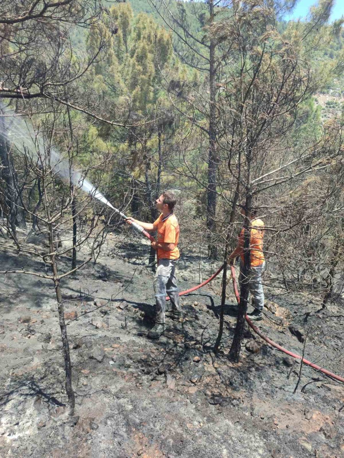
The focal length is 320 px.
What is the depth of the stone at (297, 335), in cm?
571.5
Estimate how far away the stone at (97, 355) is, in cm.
389.1
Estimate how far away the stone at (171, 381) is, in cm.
376.6
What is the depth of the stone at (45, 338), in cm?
414.8
